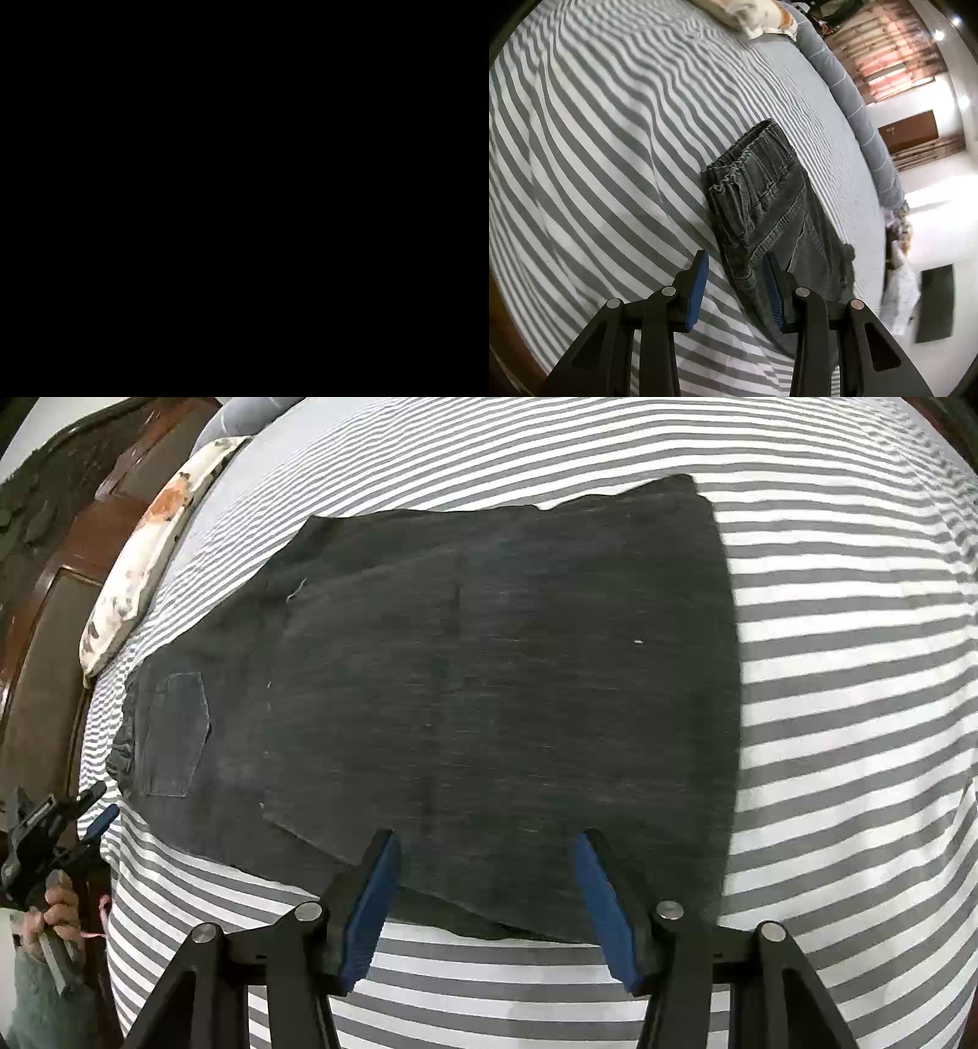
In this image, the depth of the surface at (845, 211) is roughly 37 cm.
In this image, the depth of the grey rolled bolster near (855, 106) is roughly 70 cm.
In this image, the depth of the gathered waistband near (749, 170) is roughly 15 cm.
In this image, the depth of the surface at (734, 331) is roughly 14 cm.
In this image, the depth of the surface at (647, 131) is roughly 12 cm.
